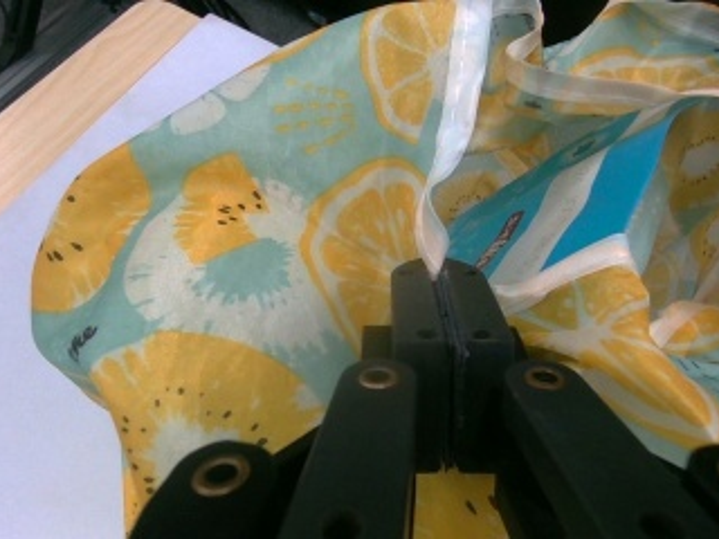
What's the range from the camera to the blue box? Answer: approx. 10.5 cm
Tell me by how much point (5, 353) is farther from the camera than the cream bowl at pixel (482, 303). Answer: not in view
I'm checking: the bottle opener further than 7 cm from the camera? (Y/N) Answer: not in frame
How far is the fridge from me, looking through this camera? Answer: no fridge visible
